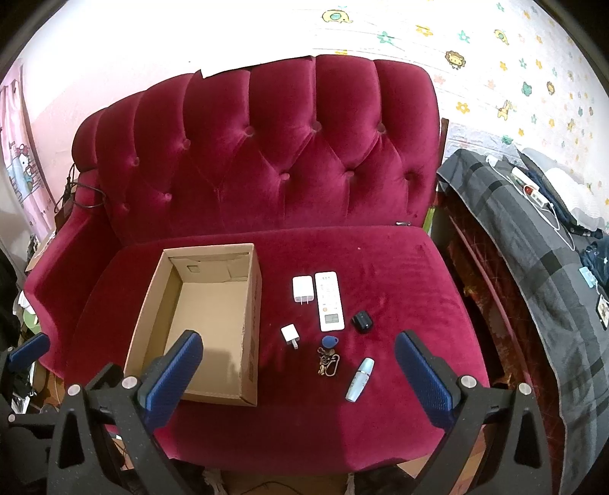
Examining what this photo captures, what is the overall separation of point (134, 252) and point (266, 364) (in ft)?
1.948

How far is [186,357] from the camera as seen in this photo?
0.091 meters

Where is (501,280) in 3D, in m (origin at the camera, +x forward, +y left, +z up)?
(0.515, -0.604, -0.051)

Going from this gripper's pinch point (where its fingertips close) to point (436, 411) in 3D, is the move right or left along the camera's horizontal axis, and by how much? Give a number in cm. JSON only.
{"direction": "right", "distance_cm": 5.0}

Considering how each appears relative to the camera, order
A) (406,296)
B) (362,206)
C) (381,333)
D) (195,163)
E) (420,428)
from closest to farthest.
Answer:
(420,428) → (381,333) → (406,296) → (195,163) → (362,206)

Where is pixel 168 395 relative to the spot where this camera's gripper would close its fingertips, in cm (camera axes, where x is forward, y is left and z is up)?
(-5.8, 5.3, -1.6)

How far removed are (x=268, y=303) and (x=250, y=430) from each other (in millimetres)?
274

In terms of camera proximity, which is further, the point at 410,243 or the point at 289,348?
the point at 410,243

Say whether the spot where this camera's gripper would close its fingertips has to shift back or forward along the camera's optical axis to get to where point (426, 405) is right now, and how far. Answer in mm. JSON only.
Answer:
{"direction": "back", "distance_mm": 56}

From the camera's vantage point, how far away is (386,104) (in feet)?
1.624

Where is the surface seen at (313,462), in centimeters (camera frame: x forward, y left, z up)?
(28.9, -2.1, -33.2)

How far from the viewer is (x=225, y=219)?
2.166ft

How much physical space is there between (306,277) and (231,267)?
0.172 metres

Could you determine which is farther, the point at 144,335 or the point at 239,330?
the point at 239,330

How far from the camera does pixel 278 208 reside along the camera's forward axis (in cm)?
64.8

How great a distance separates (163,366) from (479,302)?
878mm

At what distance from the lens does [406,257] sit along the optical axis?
57.7cm

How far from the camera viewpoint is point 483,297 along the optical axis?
0.613m

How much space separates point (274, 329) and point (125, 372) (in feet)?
1.010

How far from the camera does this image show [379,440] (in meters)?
0.306

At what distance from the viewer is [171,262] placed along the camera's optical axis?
0.489 m

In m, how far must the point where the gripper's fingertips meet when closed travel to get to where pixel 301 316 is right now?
0.366

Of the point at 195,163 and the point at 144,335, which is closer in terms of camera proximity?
the point at 144,335

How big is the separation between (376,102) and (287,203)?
38.3 centimetres

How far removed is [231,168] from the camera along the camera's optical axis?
57.4 centimetres

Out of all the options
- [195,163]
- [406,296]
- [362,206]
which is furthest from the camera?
[362,206]

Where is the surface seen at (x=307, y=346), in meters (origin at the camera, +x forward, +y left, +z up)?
(0.444, -0.012, -0.164)
